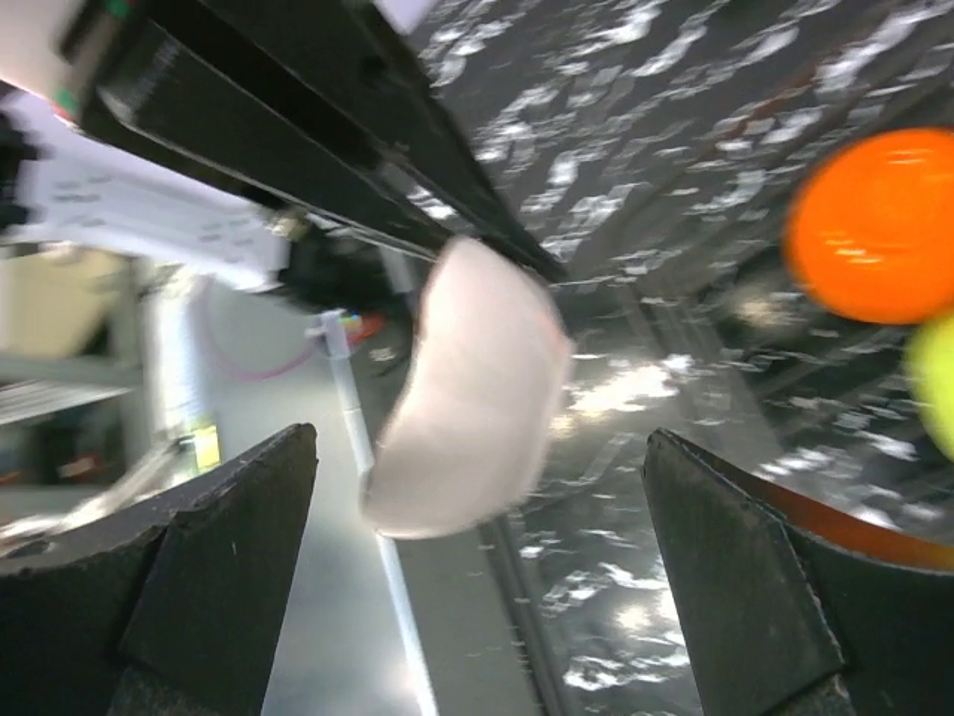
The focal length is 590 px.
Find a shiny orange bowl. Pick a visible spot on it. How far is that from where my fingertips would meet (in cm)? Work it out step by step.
Where the fingertips would meet: at (475, 440), depth ≈ 14.9 cm
Shiny orange bowl: at (869, 242), depth ≈ 32.2 cm
Ahead = object depth − fingertip depth = 32.2 − 14.9 = 17.3 cm
Right of the fingertips ≈ 21.7 cm
Down from the fingertips ≈ -8.7 cm
Total distance = √(ahead² + right² + down²) = √(17.3² + 21.7² + (-8.7)²) = 29.1 cm
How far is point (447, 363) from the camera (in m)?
0.141
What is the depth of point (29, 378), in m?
2.126
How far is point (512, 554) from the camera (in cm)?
52.4
